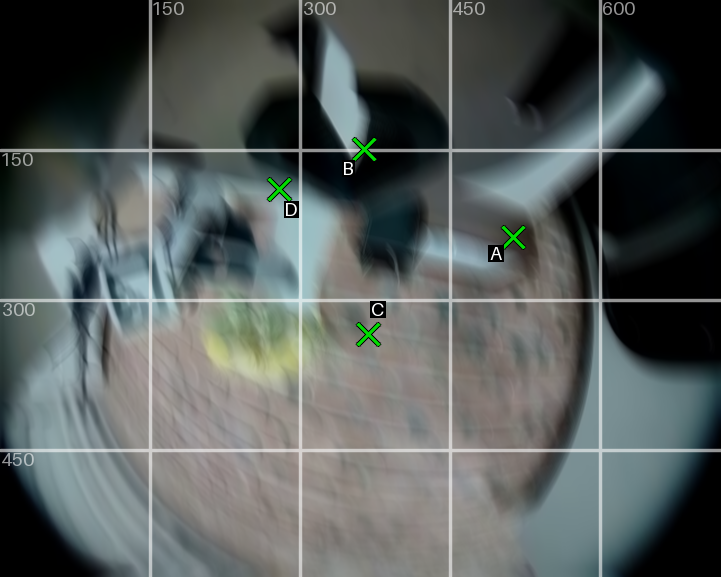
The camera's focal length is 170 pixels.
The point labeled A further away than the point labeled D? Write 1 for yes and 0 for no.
1
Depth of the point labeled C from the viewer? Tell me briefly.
Estimated at 314 mm.
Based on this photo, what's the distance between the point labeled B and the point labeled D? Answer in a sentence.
The distance is about 59 mm.
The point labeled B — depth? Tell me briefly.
Roughly 90 mm.
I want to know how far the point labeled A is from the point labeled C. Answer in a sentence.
They're about 294 mm apart.
